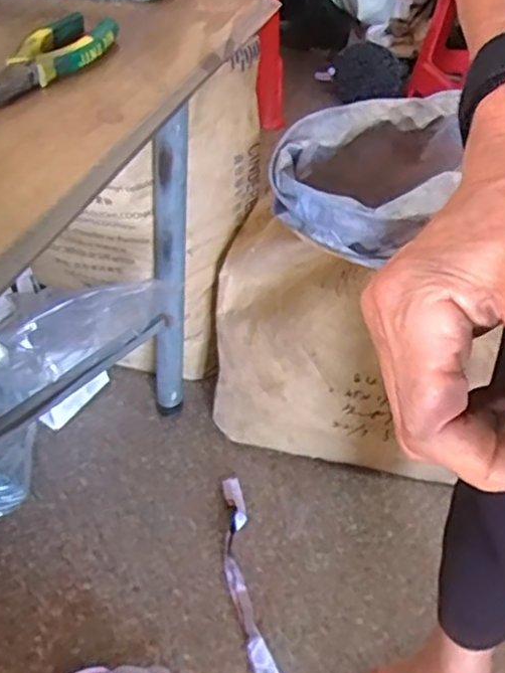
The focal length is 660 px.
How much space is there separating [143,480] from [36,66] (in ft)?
2.128

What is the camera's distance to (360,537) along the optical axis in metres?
0.918

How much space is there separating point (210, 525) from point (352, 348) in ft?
1.012

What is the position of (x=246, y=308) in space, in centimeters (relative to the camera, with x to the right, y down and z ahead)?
(-0.7, -4.1, 92.9)

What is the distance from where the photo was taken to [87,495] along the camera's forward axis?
3.111 ft

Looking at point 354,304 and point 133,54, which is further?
point 354,304

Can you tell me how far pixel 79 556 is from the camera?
888mm

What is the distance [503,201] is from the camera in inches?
8.04

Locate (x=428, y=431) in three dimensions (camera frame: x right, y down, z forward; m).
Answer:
(0.053, 0.028, 0.201)

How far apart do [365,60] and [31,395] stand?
158.6 cm

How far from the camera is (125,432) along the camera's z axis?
1028mm

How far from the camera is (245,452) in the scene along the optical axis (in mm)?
1004

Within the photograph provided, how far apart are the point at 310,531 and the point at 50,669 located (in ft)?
1.150

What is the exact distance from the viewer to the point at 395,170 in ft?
3.346

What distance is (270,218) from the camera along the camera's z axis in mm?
909

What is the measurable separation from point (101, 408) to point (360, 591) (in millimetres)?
466

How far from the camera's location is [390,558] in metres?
0.895

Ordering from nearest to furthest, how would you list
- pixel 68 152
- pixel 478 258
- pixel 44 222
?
1. pixel 478 258
2. pixel 44 222
3. pixel 68 152

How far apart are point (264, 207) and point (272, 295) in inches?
4.97

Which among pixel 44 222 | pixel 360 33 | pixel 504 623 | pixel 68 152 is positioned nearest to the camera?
pixel 44 222

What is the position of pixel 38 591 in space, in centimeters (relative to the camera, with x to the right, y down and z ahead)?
(-25.9, 30.7, 85.0)

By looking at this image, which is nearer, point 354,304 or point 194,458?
point 354,304
